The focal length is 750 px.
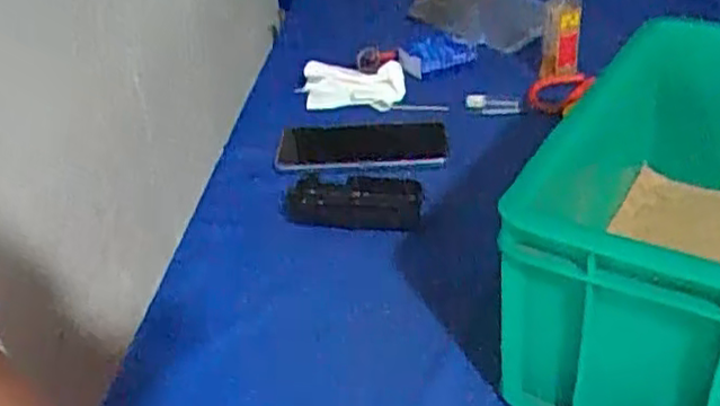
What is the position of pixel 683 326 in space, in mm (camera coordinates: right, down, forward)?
(156, 59, 360)

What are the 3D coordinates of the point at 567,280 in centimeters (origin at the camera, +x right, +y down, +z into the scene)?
(10.4, 3.9, 37.4)

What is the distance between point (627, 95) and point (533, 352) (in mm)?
227

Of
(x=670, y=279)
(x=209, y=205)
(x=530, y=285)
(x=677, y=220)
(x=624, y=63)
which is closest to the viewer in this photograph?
(x=670, y=279)

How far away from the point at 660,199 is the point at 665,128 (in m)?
0.06

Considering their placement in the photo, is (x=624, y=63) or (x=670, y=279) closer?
(x=670, y=279)

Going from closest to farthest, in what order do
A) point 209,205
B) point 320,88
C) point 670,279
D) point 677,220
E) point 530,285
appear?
point 670,279 → point 530,285 → point 677,220 → point 209,205 → point 320,88

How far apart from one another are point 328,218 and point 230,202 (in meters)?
0.08

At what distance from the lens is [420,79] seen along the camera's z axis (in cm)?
77.4

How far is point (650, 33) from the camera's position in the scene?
53.8 centimetres

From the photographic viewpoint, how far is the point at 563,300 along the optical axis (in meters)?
0.39

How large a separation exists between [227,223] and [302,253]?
6.7 centimetres

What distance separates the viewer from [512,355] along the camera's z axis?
17.42 inches

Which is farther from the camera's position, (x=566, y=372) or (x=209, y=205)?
(x=209, y=205)

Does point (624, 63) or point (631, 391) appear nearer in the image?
point (631, 391)

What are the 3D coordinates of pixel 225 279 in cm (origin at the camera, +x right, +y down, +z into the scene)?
(-11.4, 6.4, 63.6)

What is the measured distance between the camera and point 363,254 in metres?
0.58

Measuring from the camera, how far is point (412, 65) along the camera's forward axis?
791 millimetres

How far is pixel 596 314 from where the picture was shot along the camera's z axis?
0.38 metres

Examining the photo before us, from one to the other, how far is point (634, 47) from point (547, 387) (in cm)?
25.5

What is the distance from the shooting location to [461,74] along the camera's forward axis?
829mm

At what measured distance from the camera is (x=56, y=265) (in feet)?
3.08

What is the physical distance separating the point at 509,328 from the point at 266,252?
26.3 cm
